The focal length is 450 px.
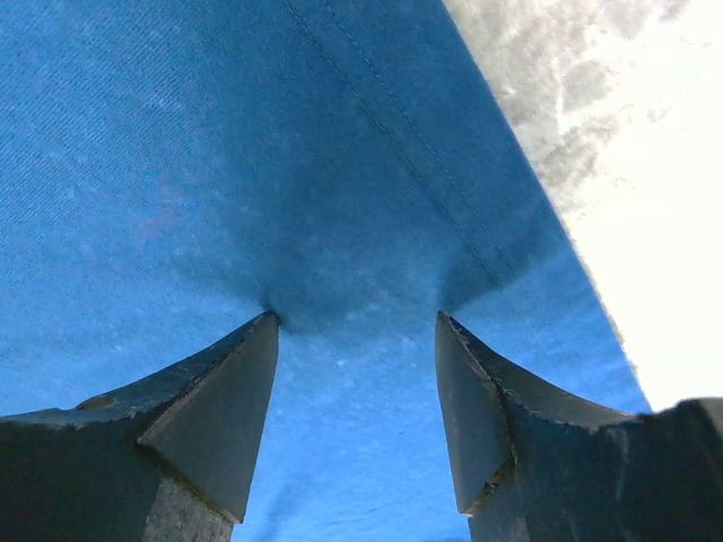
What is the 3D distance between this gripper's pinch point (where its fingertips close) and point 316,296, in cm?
1.6

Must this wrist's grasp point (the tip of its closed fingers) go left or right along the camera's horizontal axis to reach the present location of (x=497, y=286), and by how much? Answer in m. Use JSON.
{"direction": "right", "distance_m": 0.048}

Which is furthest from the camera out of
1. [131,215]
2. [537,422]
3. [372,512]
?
[372,512]

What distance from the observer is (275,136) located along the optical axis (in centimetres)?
10.9

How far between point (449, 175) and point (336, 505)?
222mm

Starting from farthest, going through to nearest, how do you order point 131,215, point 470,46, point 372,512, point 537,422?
1. point 372,512
2. point 131,215
3. point 470,46
4. point 537,422

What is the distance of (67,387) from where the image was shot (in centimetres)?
17.1

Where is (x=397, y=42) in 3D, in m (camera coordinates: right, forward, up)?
(0.006, 0.097, 0.050)

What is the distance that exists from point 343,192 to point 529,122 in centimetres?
5.1

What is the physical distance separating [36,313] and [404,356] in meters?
0.13

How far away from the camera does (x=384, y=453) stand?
0.726 ft

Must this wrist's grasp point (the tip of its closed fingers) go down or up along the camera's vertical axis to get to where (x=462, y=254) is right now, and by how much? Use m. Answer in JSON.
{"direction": "up", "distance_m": 0.023}

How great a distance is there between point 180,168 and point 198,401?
6.1 centimetres

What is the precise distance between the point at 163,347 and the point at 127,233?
0.05 m

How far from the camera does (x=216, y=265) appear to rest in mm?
135

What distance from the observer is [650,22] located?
9.7 centimetres

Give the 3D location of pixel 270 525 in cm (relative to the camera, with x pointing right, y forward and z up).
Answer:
(-6.2, 27.3, -16.0)

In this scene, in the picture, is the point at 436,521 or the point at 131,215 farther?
the point at 436,521

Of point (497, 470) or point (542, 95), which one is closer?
point (497, 470)

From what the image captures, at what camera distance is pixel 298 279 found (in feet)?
0.46

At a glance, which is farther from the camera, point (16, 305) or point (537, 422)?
point (16, 305)

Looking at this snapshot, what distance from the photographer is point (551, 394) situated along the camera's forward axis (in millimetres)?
81

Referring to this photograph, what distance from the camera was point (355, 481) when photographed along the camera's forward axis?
0.791ft

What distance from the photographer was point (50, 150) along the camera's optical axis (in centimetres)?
10.8

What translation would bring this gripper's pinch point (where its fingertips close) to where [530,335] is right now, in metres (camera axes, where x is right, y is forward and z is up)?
(0.065, 0.017, -0.007)

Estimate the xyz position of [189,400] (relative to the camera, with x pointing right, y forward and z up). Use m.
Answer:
(-0.033, 0.080, -0.024)

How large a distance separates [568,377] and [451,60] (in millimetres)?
142
